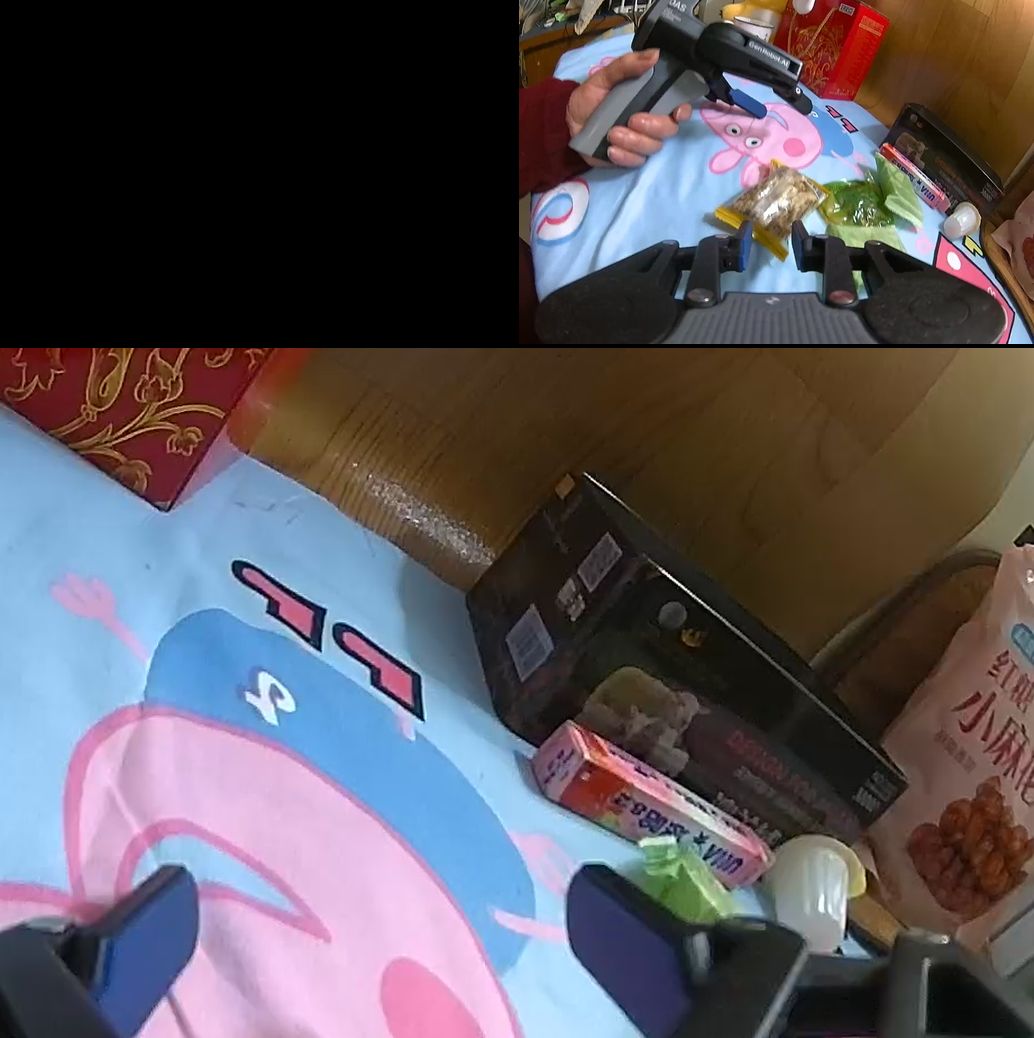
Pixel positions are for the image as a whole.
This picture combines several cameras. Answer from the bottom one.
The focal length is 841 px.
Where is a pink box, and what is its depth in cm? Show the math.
Pixel: (641, 805)
Edge pixels: (632, 840), (669, 779)
Size in the image = √((669 − 632)² + (840 − 779)²) = 71 px
Physical size ≈ 2.7 cm
Depth = focal length × physical size ÷ size in the image = 841 × 2.7 ÷ 71 = 32.0 cm
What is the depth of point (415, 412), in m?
0.391
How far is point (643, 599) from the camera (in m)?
0.292
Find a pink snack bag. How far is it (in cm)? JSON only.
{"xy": [1014, 736], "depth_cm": 41.3}
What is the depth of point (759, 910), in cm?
33.9
